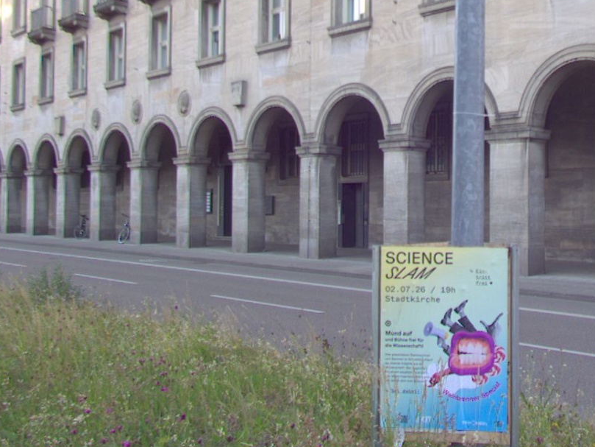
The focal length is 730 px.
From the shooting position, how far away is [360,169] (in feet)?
85.1

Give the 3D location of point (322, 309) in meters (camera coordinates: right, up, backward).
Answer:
(0.43, -1.33, -11.92)

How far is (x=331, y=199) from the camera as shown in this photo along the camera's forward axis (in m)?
22.2

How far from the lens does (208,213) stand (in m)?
32.9

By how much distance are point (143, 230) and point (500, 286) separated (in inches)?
735

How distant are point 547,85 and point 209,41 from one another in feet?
47.9

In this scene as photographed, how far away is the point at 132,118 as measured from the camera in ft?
101

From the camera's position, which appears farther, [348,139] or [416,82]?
[348,139]

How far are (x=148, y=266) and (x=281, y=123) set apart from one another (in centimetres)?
884

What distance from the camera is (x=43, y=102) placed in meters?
37.9

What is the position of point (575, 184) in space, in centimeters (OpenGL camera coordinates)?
(745, 99, -1882)

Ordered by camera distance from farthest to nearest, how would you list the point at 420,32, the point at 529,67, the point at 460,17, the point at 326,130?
the point at 326,130, the point at 420,32, the point at 529,67, the point at 460,17

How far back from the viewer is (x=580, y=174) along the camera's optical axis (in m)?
18.8

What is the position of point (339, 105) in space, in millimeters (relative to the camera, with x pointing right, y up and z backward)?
(1235, 3336, -21435)

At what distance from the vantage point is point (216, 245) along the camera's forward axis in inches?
1190

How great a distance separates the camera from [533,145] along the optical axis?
1614 centimetres

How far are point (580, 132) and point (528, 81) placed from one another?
3655 mm

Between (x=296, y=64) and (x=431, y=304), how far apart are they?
1188cm

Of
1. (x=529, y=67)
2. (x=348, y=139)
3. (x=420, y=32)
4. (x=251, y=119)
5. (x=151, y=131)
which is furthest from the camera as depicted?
(x=151, y=131)

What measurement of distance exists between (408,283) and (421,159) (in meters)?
4.20

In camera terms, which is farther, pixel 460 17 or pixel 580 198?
pixel 580 198

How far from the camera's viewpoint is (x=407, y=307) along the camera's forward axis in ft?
40.3

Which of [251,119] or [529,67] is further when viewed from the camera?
[251,119]
